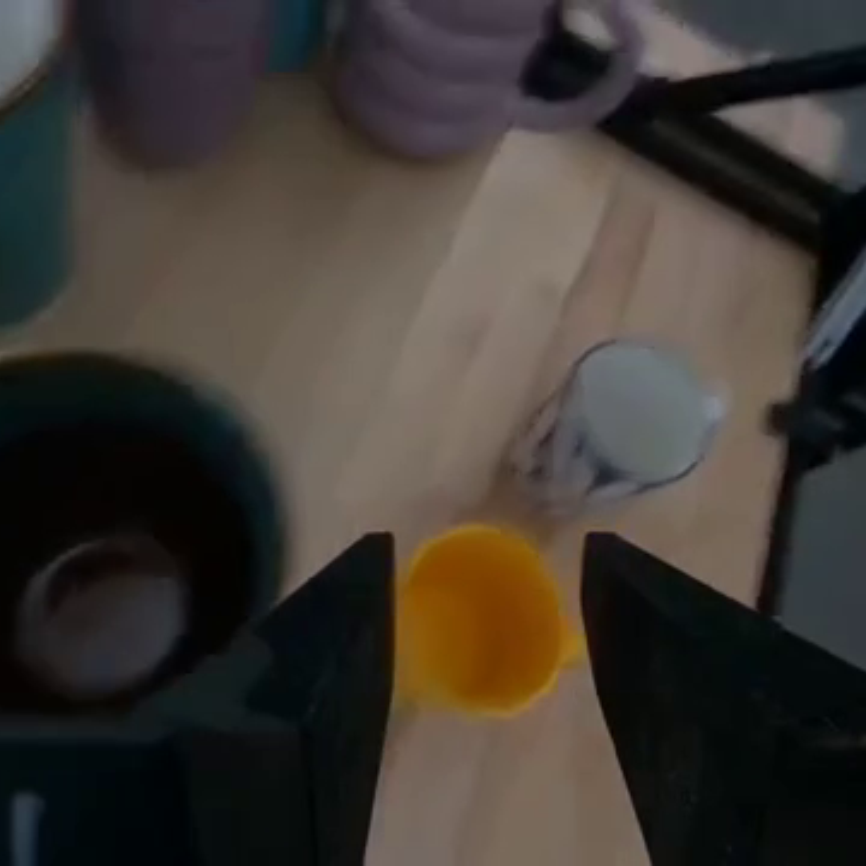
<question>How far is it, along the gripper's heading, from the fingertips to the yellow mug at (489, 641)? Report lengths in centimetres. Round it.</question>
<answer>around 28 cm</answer>
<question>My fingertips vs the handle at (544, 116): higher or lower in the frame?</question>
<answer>lower</answer>
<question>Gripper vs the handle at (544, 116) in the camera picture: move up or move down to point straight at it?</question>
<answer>up</answer>
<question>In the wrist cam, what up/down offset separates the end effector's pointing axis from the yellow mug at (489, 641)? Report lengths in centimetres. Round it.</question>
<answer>down: 20 cm</answer>
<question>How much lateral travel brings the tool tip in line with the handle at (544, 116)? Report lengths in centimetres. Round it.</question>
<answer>right: 5 cm</answer>
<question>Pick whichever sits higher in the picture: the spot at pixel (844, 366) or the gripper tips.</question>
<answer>the spot at pixel (844, 366)</answer>
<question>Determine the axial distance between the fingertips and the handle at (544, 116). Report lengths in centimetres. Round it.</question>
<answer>around 31 cm</answer>
